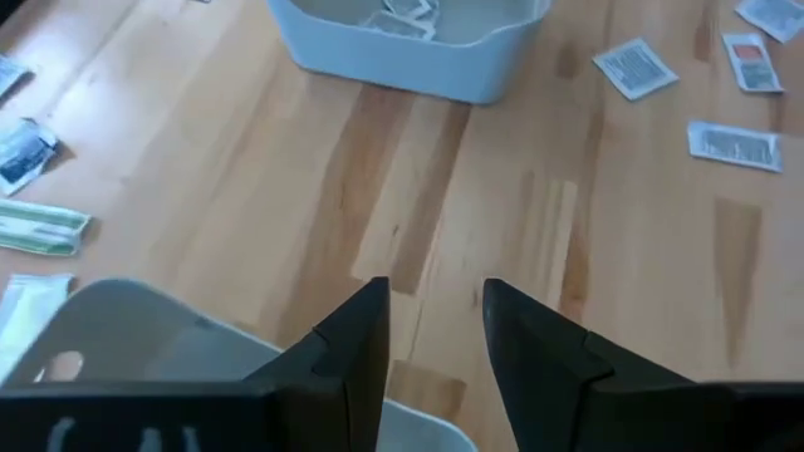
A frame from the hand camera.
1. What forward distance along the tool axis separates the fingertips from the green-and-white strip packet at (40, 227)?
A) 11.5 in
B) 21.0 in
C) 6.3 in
C
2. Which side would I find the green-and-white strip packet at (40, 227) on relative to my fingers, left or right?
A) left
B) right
A
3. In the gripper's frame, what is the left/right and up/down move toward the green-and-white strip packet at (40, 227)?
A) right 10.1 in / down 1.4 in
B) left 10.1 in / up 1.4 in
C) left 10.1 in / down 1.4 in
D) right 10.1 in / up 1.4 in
C
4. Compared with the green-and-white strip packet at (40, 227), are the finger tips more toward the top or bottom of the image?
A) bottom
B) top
A
